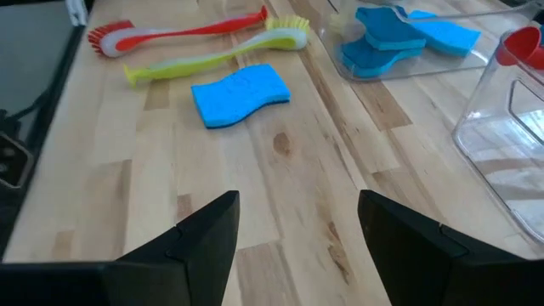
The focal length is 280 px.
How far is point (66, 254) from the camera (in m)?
0.224
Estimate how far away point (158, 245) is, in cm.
6.4
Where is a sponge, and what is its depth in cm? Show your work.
Pixel: (229, 98)
Edge pixels: (198, 110), (283, 81)
Span in pixels = sqrt((283 - 198)^2 + (110 - 81)^2) = 90 px
Real span: about 10.5 cm
Distance from the camera = focal length * real span / span in pixels = 280 * 10.5 / 90 = 32.7 cm
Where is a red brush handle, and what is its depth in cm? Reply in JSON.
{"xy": [229, 25], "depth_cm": 41.9}
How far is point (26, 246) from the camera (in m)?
0.228
